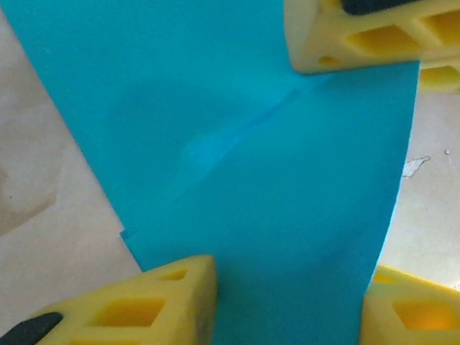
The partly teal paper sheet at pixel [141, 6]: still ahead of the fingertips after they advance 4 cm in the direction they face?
yes

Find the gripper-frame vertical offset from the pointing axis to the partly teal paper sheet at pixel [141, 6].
up: 5.6 cm

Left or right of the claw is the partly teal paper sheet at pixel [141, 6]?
left

